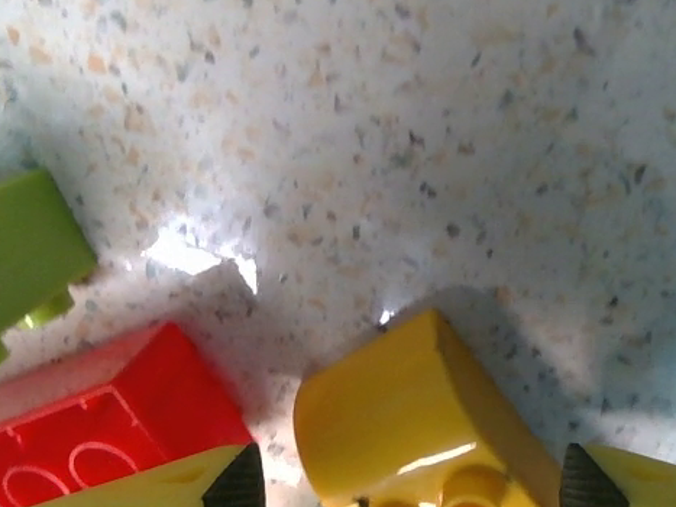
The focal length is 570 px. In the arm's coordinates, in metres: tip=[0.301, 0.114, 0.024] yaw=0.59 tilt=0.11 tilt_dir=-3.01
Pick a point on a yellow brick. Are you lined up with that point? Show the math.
Yellow brick: pixel (423, 452)
Where the gripper would land: (411, 472)
Offset right in the image ~ 0.003 m
Offset up in the image ~ 0.009 m
Image right, in the arm's axes = (cos(yaw), sin(yaw)) = (cos(0.59), sin(0.59)) = (0.831, 0.556)
Image up, in the arm's axes = (-sin(yaw), cos(yaw)) = (-0.556, 0.831)
Move = offset right * image right + offset up * image up = 0.003 * (0.831, 0.556) + 0.009 * (-0.556, 0.831) = (-0.003, 0.009) m
New position = tip + move = (0.301, 0.114) + (-0.003, 0.009) = (0.298, 0.123) m
Distance to move = sqrt((-0.003)**2 + 0.009**2) = 0.009 m
Lined up (within 0.02 m)? 0.009 < 0.02, so yes
